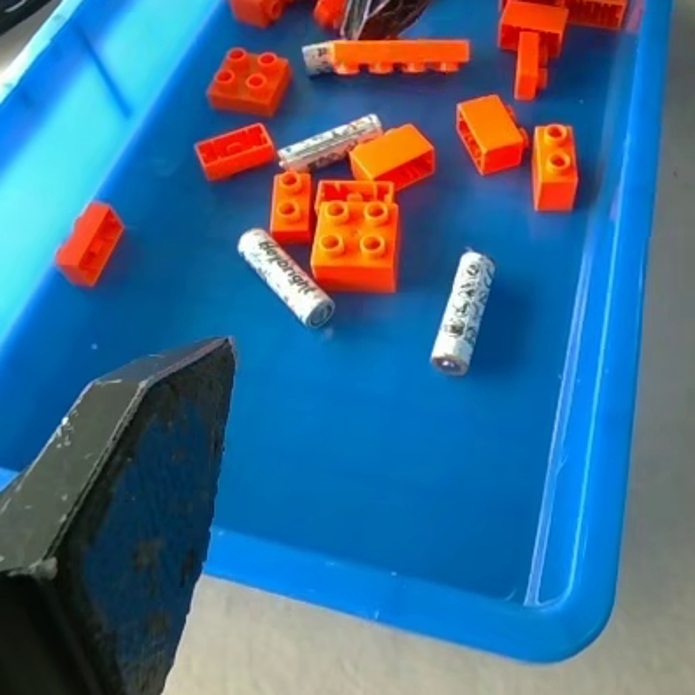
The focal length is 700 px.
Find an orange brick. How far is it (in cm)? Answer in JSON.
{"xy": [555, 158], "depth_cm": 26.3}
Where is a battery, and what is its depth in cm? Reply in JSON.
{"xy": [260, 250], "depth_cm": 26.1}
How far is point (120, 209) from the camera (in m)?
0.288
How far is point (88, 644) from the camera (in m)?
0.060
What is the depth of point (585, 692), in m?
0.198
